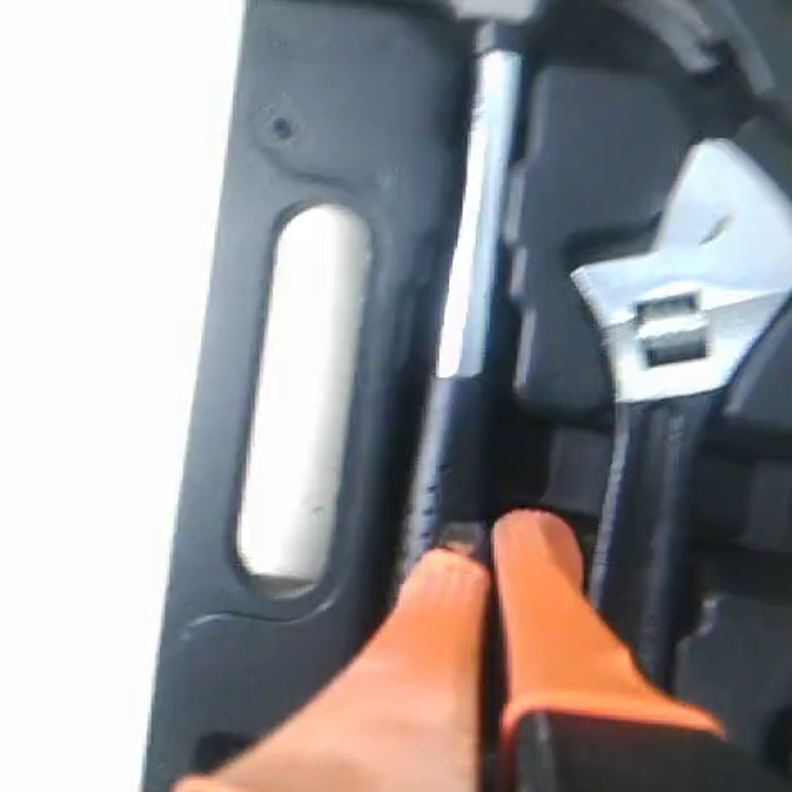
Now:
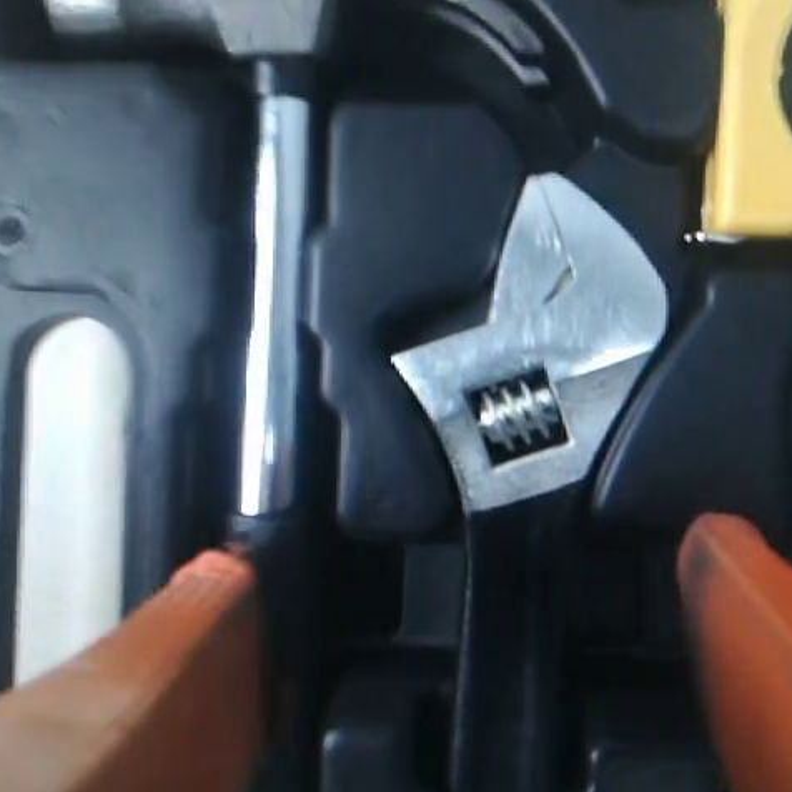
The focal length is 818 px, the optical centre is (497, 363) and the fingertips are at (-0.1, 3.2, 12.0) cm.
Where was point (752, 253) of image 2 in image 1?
out of view
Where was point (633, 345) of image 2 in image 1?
[772, 288]
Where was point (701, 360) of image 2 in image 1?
out of view
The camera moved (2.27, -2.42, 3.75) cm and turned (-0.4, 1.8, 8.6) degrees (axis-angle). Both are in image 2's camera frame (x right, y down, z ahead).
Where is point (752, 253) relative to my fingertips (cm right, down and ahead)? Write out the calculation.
In image 1: out of view, so can't triangulate
Estimated depth ≈ 14.4 cm
Right of the camera = (x - centre x) × depth / focal length = (752 - 497) × 14.4 / 818 = 4.5 cm
Down from the camera = (y - centre y) × depth / focal length = (253 - 363) × 14.4 / 818 = -1.9 cm
From the fingertips = (right, down, depth) - fingertips = (4.5, -1.9, 14.4) - (-0.1, 3.2, 12.0) = (4.6, -5.1, 2.4) cm
Between the fingers? no
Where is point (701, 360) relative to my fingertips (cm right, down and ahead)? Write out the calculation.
In image 1: out of view, so can't triangulate
Estimated depth ≈ 14.0 cm
Right of the camera = (x - centre x) × depth / focal length = (701 - 497) × 14.0 / 818 = 3.5 cm
Down from the camera = (y - centre y) × depth / focal length = (360 - 363) × 14.0 / 818 = -0.1 cm
From the fingertips = (right, down, depth) - fingertips = (3.5, -0.1, 14.0) - (-0.1, 3.2, 12.0) = (3.6, -3.3, 2.0) cm
Between the fingers? no
